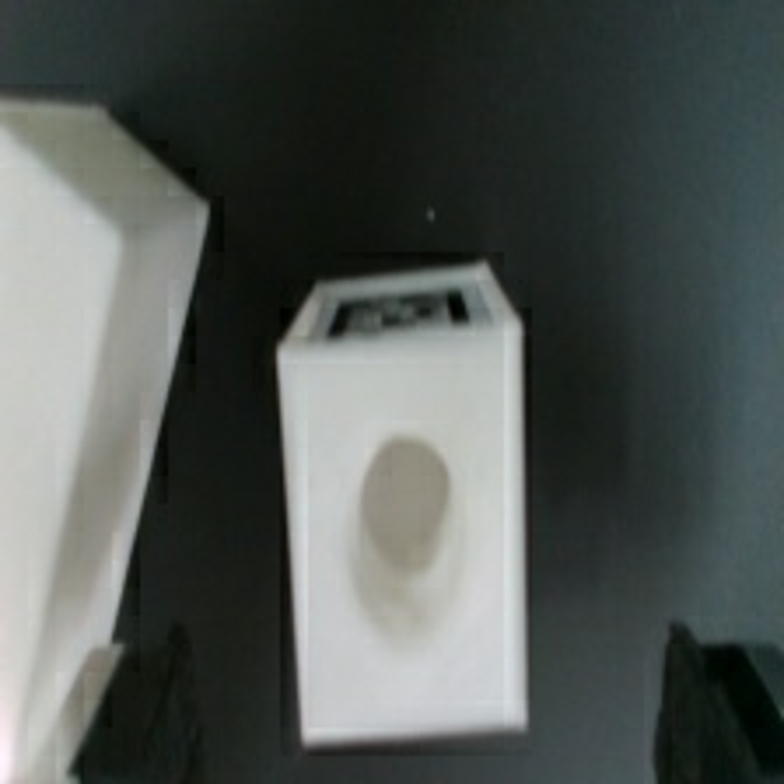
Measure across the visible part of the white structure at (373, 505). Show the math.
Real size ≈ 3.1 cm
Edge pixels: (287, 511), (521, 496)
Size in the image = √((521 - 287)² + (511 - 496)²) = 234 px
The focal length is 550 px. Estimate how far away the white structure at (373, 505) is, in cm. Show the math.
Depth = focal length · real size / size in the image = 550 · 3.1 / 234 = 7.3 cm
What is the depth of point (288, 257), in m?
0.100
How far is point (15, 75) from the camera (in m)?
0.097
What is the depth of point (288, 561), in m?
0.107
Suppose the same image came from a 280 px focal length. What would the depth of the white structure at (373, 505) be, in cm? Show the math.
Depth = focal length · real size / size in the image = 280 · 3.1 / 234 = 3.7 cm
